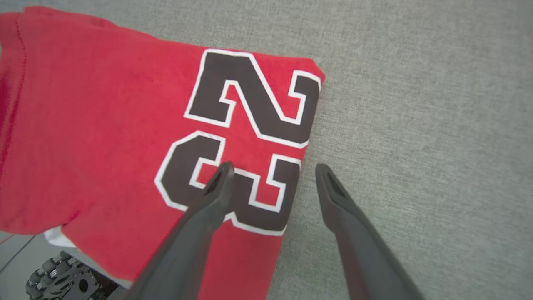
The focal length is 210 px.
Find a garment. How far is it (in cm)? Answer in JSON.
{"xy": [134, 107], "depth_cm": 12.7}
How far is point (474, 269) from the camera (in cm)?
10.1
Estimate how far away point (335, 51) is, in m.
0.121
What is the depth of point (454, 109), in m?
0.108
